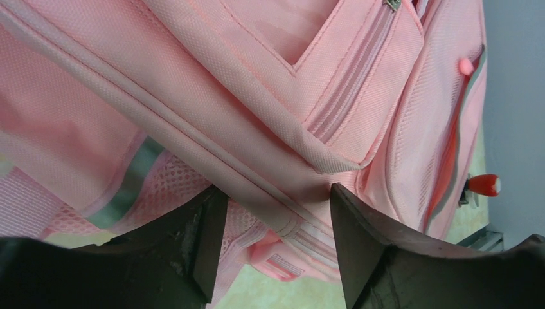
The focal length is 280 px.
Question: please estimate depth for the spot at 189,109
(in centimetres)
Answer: 9.9 cm

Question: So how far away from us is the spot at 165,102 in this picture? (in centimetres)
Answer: 9.6 cm

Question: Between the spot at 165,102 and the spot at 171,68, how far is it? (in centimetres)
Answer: 1.2 cm

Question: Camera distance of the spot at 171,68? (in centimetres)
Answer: 9.4 cm

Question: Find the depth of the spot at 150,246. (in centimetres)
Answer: 6.6 cm

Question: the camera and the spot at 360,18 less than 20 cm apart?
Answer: Yes

